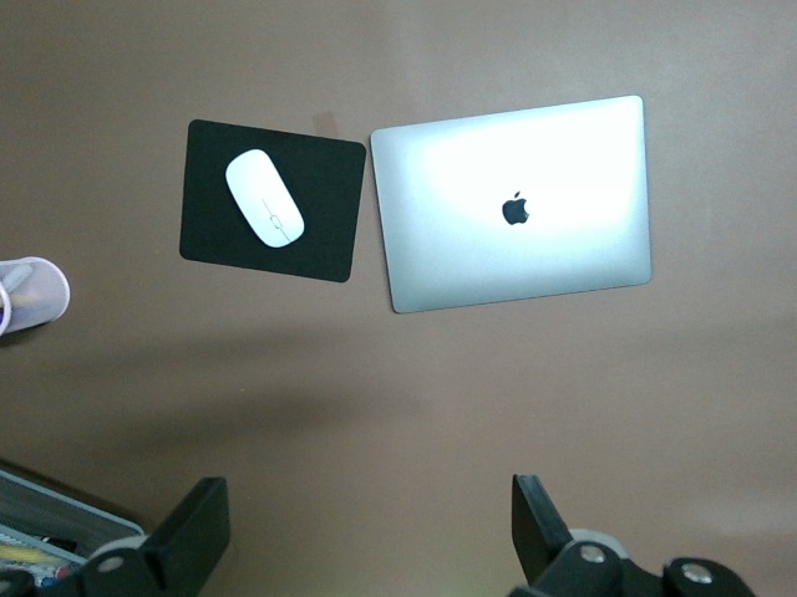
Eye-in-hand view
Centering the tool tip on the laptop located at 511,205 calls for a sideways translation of 13.3 centimeters right.
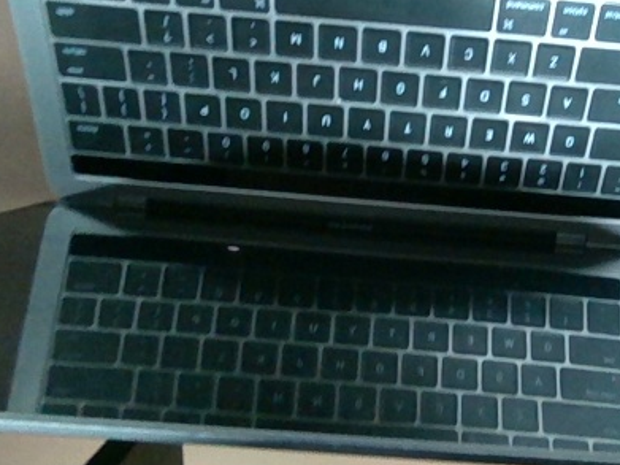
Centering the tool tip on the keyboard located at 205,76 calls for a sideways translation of 7.8 centimeters left.
